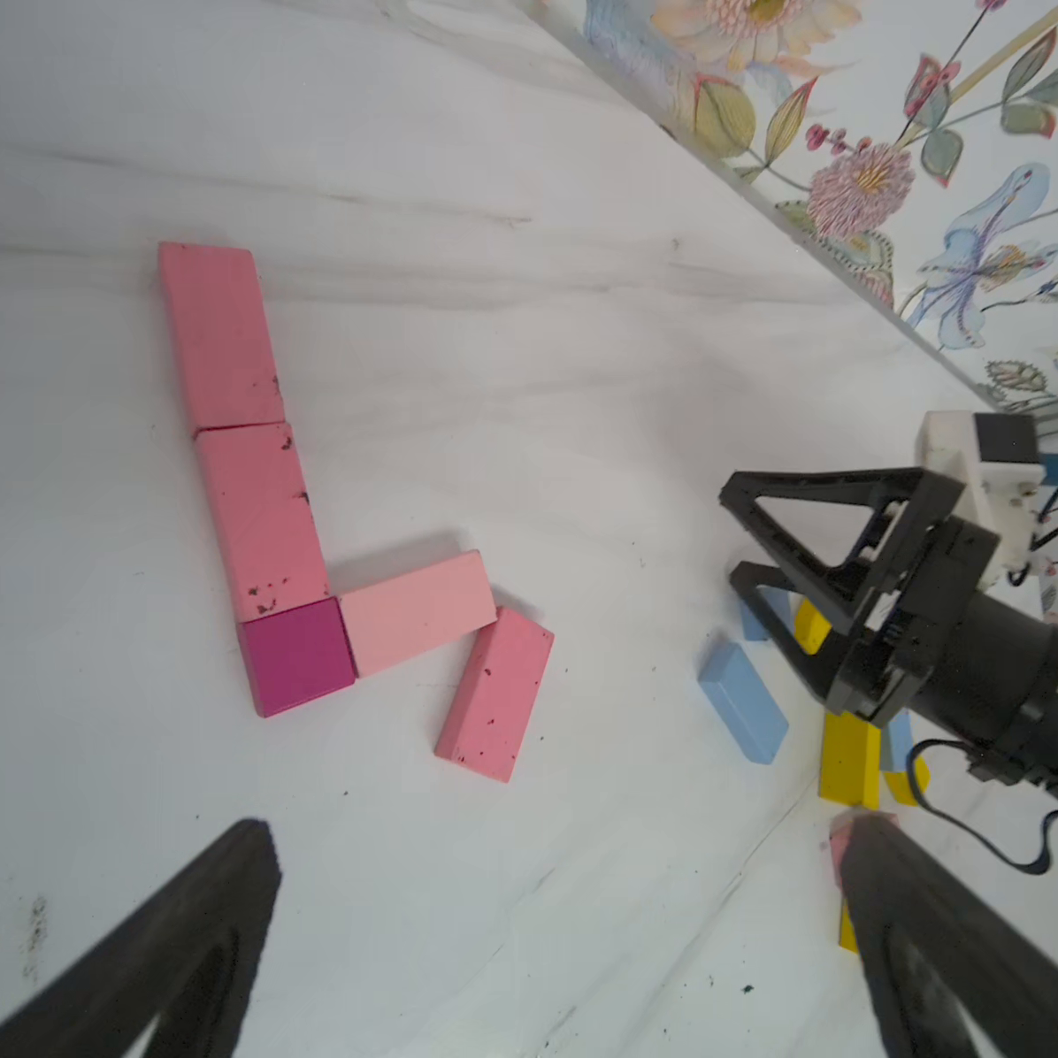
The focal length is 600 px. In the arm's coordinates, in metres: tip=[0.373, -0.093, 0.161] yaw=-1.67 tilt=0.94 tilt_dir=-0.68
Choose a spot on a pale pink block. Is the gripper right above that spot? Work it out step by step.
Pale pink block: at (409, 613)
Spot straight below the gripper: (309, 767)
Offset right in the image: about 0.025 m
Offset up in the image: about 0.051 m
Image right, in the arm's axes = (cos(yaw), sin(yaw)) = (cos(-1.67), sin(-1.67)) = (-0.099, -0.995)
Image up, in the arm's axes = (-sin(yaw), cos(yaw)) = (0.995, -0.099)
Move = offset right * image right + offset up * image up = 0.025 * (-0.099, -0.995) + 0.051 * (0.995, -0.099) = (0.048, -0.030) m
Target = tip + move = (0.373, -0.093) + (0.048, -0.030) = (0.421, -0.123) m
Distance to move = sqrt(0.048^2 + (-0.030)^2) = 0.057 m
Lined up (within 0.02 m)? 0.057 >= 0.02, so no
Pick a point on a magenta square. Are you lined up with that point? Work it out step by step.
Magenta square: at (297, 657)
Spot straight below the gripper: (309, 767)
Offset right in the image: about -0.012 m
Offset up in the image: about 0.035 m
Image right, in the arm's axes = (cos(yaw), sin(yaw)) = (cos(-1.67), sin(-1.67)) = (-0.099, -0.995)
Image up, in the arm's axes = (-sin(yaw), cos(yaw)) = (0.995, -0.099)
Move = offset right * image right + offset up * image up = -0.012 * (-0.099, -0.995) + 0.035 * (0.995, -0.099) = (0.036, 0.008) m
Target = tip + move = (0.373, -0.093) + (0.036, 0.008) = (0.409, -0.085) m
Distance to move = sqrt(0.036^2 + 0.008^2) = 0.037 m
Lined up (within 0.02 m)? 0.037 >= 0.02, so no
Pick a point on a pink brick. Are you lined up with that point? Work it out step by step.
Pink brick: at (249, 462)
Spot straight below the gripper: (309, 767)
Offset right in the image: about -0.034 m
Offset up in the image: about 0.094 m
Image right, in the arm's axes = (cos(yaw), sin(yaw)) = (cos(-1.67), sin(-1.67)) = (-0.099, -0.995)
Image up, in the arm's axes = (-sin(yaw), cos(yaw)) = (0.995, -0.099)
Move = offset right * image right + offset up * image up = -0.034 * (-0.099, -0.995) + 0.094 * (0.995, -0.099) = (0.097, 0.025) m
Target = tip + move = (0.373, -0.093) + (0.097, 0.025) = (0.470, -0.068) m
Distance to move = sqrt(0.097^2 + 0.025^2) = 0.100 m
Lined up (within 0.02 m)? 0.100 >= 0.02, so no
